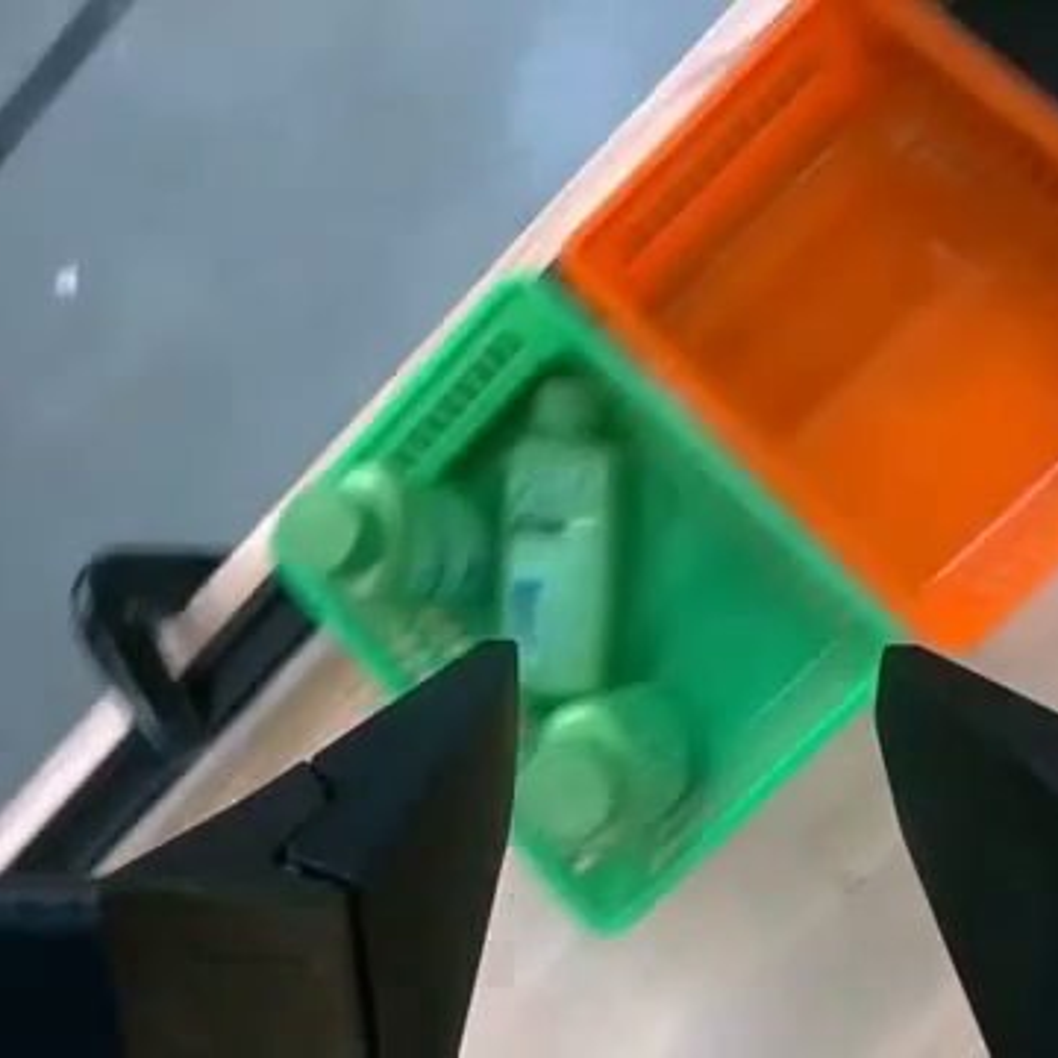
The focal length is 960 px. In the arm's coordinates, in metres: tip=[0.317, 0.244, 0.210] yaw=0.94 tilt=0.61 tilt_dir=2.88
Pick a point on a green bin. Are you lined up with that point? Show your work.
Green bin: pixel (786, 636)
Going straight down, the gripper lands at: (792, 730)
Error right in the picture ~ -0.003 m
Error up in the picture ~ 0.030 m
Picture right, in the arm's axes = (cos(yaw), sin(yaw)) = (cos(0.94), sin(0.94)) = (0.590, 0.808)
Picture up, in the arm's axes = (-sin(yaw), cos(yaw)) = (-0.808, 0.590)
Move = error right * picture right + error up * picture up = -0.003 * (0.590, 0.808) + 0.030 * (-0.808, 0.590) = (-0.026, 0.015) m
New position = tip + move = (0.317, 0.244) + (-0.026, 0.015) = (0.291, 0.259) m
Length of the move = sqrt((-0.026)**2 + 0.015**2) = 0.030 m
Lined up (within 0.02 m)? 0.030 >= 0.02, so no
